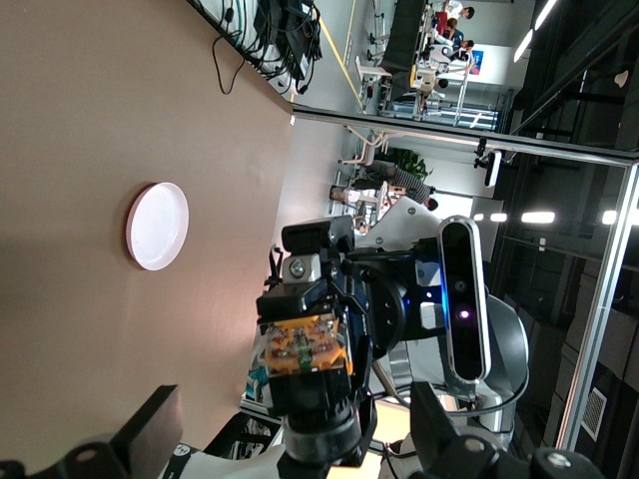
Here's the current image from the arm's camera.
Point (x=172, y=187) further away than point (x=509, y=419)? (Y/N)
Y.
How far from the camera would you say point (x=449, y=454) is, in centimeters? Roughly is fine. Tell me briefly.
The camera depth at point (x=449, y=454) is 10 centimeters.
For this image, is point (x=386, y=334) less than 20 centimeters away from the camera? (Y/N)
N.
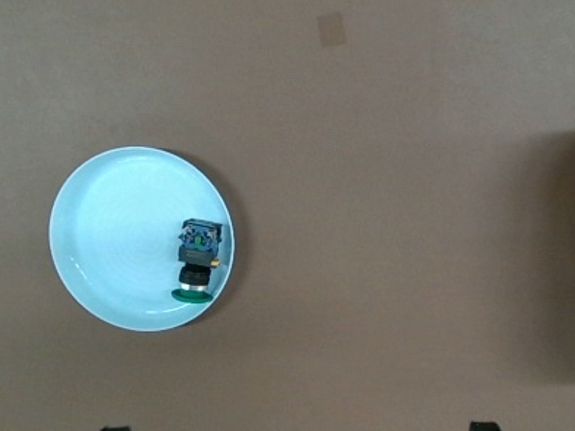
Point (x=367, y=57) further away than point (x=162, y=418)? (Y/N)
N.
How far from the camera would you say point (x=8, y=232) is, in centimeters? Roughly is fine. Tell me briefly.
The camera depth at point (x=8, y=232) is 62 centimeters.
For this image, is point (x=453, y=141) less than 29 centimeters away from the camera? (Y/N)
N.
